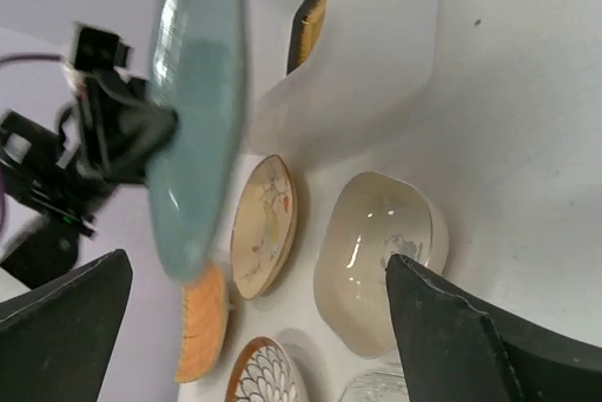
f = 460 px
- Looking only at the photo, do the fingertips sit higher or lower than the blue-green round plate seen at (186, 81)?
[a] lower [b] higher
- [a] lower
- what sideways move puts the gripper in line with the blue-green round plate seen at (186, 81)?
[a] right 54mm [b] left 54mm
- [b] left 54mm
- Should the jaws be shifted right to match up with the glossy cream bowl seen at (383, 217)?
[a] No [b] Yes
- [b] Yes
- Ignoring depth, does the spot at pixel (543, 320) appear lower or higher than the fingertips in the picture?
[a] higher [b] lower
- [b] lower
